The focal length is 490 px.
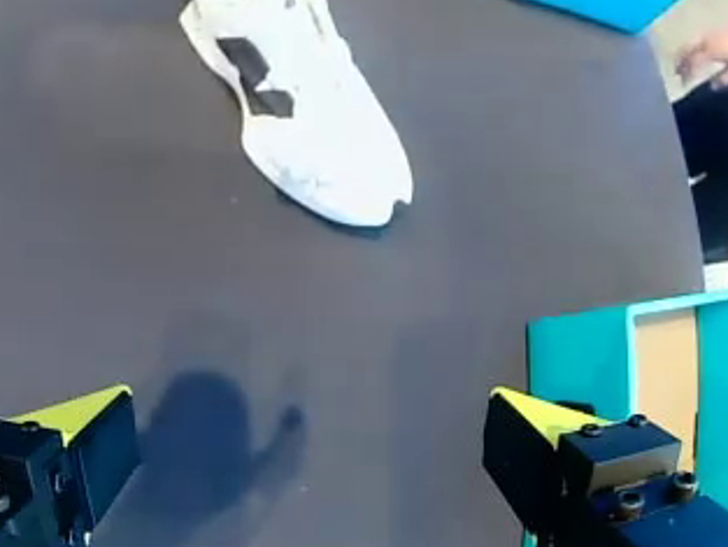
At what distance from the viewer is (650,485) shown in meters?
0.071

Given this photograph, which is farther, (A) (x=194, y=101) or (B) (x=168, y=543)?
(A) (x=194, y=101)

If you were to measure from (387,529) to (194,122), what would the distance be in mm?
411

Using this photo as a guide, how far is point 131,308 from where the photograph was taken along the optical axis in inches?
14.59

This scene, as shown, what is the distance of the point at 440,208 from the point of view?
464 millimetres

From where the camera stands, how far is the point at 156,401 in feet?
1.205

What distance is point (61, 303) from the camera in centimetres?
35.2

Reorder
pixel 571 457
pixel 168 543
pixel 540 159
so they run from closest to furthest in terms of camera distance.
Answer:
pixel 571 457
pixel 168 543
pixel 540 159

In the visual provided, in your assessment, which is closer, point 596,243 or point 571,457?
point 571,457

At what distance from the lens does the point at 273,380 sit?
398mm

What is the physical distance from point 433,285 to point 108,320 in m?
0.289

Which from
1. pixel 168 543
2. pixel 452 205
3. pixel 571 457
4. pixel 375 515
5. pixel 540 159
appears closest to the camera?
pixel 571 457

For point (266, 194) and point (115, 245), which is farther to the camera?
point (266, 194)

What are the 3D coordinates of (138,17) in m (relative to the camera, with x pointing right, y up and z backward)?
(-0.221, 0.252, -0.400)

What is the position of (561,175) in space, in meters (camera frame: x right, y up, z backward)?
(0.226, 0.105, -0.515)

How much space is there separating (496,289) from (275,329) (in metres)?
0.216

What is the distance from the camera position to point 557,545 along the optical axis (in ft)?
0.263

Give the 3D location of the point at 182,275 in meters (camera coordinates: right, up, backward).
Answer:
(-0.150, -0.004, -0.387)

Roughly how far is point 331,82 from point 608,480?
1.200 feet

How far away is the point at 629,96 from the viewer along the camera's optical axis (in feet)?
1.898

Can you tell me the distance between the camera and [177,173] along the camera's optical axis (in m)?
0.396

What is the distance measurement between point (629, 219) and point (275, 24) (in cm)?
46.4

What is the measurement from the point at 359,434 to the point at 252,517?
11.9 centimetres
